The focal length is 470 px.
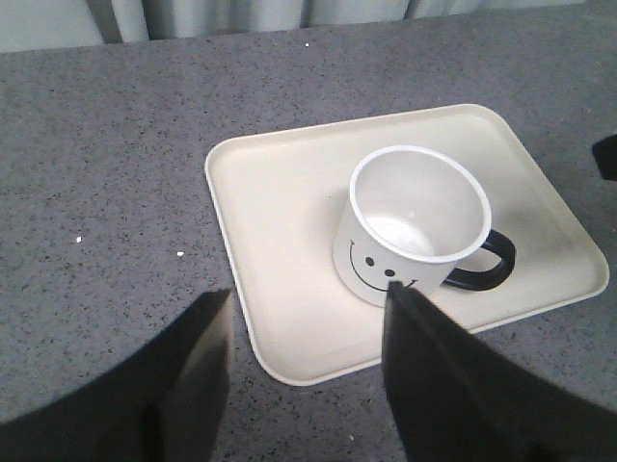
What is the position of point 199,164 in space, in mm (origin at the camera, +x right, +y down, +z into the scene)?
(-95, -39, 409)

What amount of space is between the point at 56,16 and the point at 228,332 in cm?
44.2

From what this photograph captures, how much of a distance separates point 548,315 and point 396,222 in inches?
5.42

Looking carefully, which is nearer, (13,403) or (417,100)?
(13,403)

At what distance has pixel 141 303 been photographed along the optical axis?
0.332 m

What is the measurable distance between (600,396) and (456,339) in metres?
0.332

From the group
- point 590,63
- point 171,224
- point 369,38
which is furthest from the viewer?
point 590,63

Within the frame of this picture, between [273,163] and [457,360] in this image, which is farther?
[273,163]

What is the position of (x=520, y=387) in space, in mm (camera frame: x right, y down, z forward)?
(33, 27, 74)

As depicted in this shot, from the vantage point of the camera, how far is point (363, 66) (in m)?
0.518

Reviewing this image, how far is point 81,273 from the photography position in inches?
13.31

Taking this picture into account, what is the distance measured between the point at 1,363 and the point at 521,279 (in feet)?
1.238

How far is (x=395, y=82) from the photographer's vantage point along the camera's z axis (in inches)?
20.14

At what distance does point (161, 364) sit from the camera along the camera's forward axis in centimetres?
8.1

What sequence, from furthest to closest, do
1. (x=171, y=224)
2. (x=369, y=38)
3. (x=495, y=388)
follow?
(x=369, y=38) > (x=171, y=224) > (x=495, y=388)

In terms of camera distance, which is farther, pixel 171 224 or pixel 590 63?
pixel 590 63

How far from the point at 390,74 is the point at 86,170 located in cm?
32.2

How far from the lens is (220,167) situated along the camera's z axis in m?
0.406

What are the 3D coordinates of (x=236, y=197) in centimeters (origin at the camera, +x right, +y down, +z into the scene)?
(-6.0, -1.0, 39.2)

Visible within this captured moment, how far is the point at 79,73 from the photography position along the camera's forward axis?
17.62 inches

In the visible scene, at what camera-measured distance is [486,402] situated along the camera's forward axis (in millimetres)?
70

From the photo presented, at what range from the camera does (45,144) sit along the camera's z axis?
39.6 cm

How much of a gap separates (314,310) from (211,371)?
252mm
